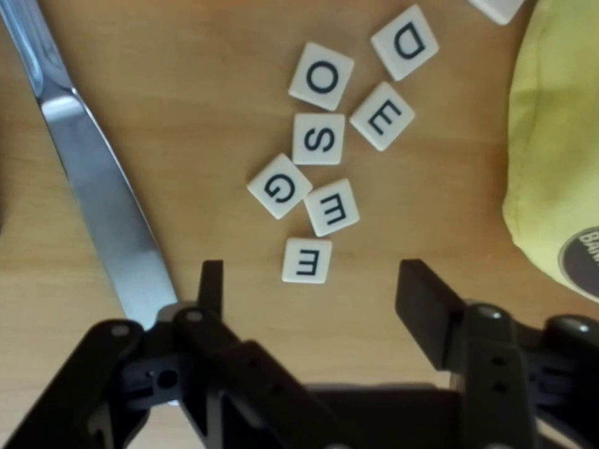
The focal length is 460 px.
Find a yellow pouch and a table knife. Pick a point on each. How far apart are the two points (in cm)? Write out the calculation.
Yellow pouch: pixel (571, 143), depth ≈ 15.8 cm
Table knife: pixel (102, 194), depth ≈ 16.4 cm
Difference in the image plane ≈ 16.4 cm
Depth difference = 16.4 − 15.8 = 0.6 cm
Total distance = √(difference in the image plane² + depth difference²) = √(16.4² + 0.6²) = 16.4 cm
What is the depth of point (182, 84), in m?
0.157
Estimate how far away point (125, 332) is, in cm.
11.2
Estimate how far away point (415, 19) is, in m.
0.159
